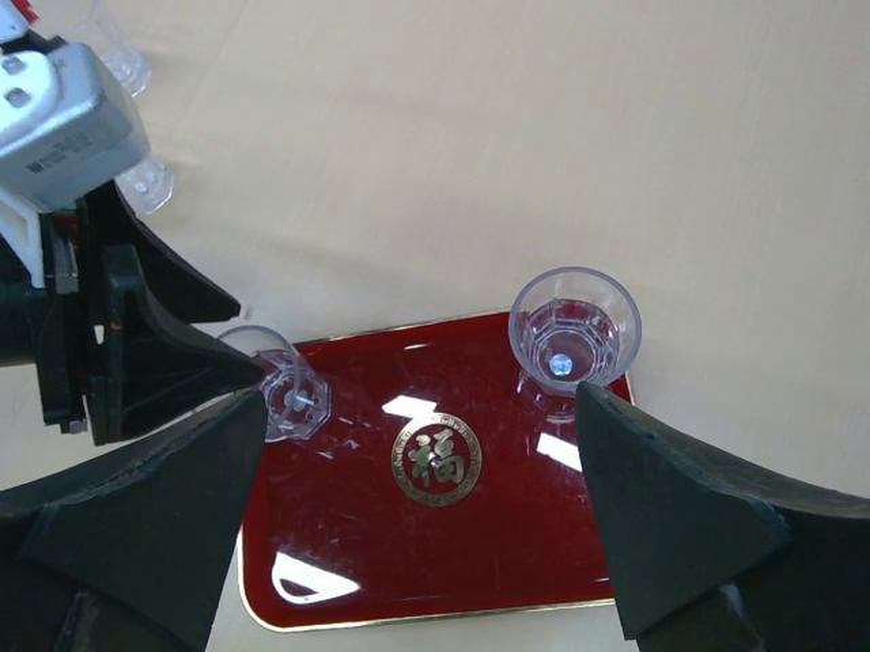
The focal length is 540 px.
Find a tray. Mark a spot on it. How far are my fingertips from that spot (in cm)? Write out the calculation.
Where the fingertips would meet: pixel (418, 399), depth ≈ 14.9 cm
Tray: pixel (544, 542), depth ≈ 30.2 cm
Ahead = object depth - fingertip depth = 30.2 - 14.9 = 15.3 cm
Right of the fingertips ≈ 6.6 cm
Down from the fingertips ≈ 10.1 cm
Total distance = √(ahead² + right² + down²) = √(15.3² + 6.6² + 10.1²) = 19.5 cm
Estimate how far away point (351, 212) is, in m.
0.387
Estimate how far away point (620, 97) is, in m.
0.376
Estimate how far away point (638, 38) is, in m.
0.387
